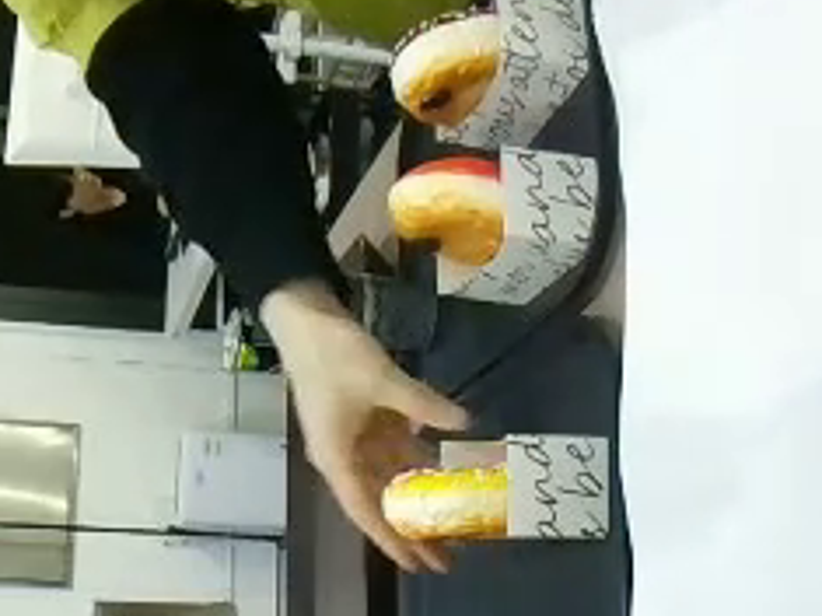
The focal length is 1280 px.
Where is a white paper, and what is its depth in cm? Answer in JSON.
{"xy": [550, 190], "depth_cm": 64.4}
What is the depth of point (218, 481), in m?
4.276
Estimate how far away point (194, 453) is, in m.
4.275
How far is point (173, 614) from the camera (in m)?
4.211
